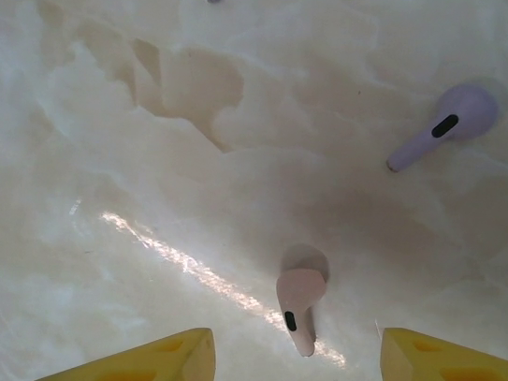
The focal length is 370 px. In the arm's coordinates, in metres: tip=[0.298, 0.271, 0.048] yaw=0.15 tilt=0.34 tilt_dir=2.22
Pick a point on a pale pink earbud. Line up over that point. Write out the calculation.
Pale pink earbud: pixel (300, 286)
Spot straight below the gripper: (311, 301)
Offset right in the image ≈ -0.003 m
Offset up in the image ≈ 0.005 m
Image right, in the arm's axes = (cos(yaw), sin(yaw)) = (cos(0.15), sin(0.15)) = (0.989, 0.149)
Image up, in the arm's axes = (-sin(yaw), cos(yaw)) = (-0.149, 0.989)
Move = offset right × image right + offset up × image up = -0.003 × (0.989, 0.149) + 0.005 × (-0.149, 0.989) = (-0.004, 0.004) m
New position = tip + move = (0.298, 0.271) + (-0.004, 0.004) = (0.294, 0.275) m
Distance to move = √((-0.004)² + 0.004²) = 0.006 m
Lined up already (within 0.02 m)? 0.006 < 0.02, so yes
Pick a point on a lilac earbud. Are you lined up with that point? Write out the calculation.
Lilac earbud: pixel (469, 109)
Spot straight below the gripper: (311, 301)
Offset right in the image ≈ 0.043 m
Offset up in the image ≈ 0.060 m
Image right, in the arm's axes = (cos(yaw), sin(yaw)) = (cos(0.15), sin(0.15)) = (0.989, 0.149)
Image up, in the arm's axes = (-sin(yaw), cos(yaw)) = (-0.149, 0.989)
Move = offset right × image right + offset up × image up = 0.043 × (0.989, 0.149) + 0.060 × (-0.149, 0.989) = (0.034, 0.066) m
New position = tip + move = (0.298, 0.271) + (0.034, 0.066) = (0.332, 0.337) m
Distance to move = √(0.034² + 0.066²) = 0.074 m
Lined up (within 0.02 m)? 0.074 ≥ 0.02, so no
